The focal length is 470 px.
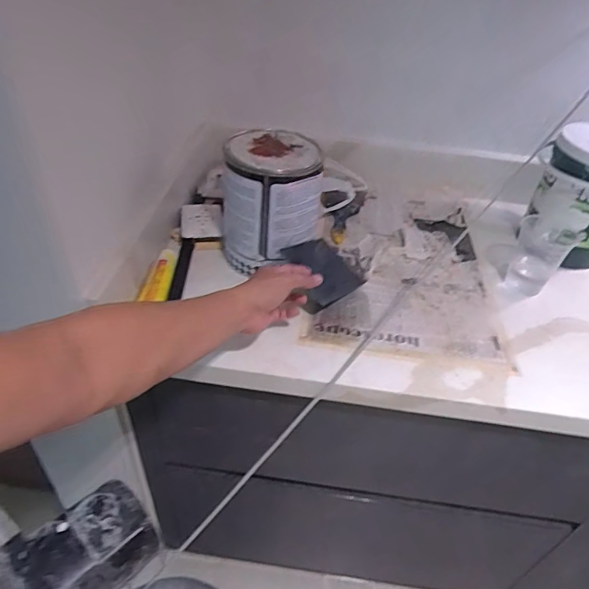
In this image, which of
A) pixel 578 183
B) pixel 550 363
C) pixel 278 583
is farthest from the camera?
pixel 278 583

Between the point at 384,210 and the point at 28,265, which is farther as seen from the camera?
the point at 384,210

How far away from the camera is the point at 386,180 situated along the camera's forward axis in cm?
108.7

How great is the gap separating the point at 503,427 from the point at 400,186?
1.989 feet

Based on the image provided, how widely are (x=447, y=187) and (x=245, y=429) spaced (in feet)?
2.29

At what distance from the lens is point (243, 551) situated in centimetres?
122.4

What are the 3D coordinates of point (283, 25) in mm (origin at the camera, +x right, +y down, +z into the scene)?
(-24, -565, 981)

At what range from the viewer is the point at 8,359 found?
328 millimetres

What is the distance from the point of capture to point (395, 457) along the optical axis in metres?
0.77

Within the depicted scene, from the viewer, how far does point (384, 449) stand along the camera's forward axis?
76.1cm

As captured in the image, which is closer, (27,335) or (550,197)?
(27,335)

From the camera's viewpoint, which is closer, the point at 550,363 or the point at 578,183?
the point at 550,363

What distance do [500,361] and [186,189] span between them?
2.189ft

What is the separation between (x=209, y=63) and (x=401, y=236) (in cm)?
57.0

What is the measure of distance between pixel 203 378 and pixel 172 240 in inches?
12.84

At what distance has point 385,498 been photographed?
36.27 inches

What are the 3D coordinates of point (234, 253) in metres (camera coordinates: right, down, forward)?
(-0.104, -0.072, 0.811)

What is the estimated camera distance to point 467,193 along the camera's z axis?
1066 mm

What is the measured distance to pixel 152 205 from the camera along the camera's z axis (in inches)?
32.28

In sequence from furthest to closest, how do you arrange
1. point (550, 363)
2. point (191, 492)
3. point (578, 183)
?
1. point (191, 492)
2. point (578, 183)
3. point (550, 363)

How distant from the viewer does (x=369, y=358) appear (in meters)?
0.69

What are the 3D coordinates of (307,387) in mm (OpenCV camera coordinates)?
(19, 133, 668)

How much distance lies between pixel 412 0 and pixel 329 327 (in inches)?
26.23
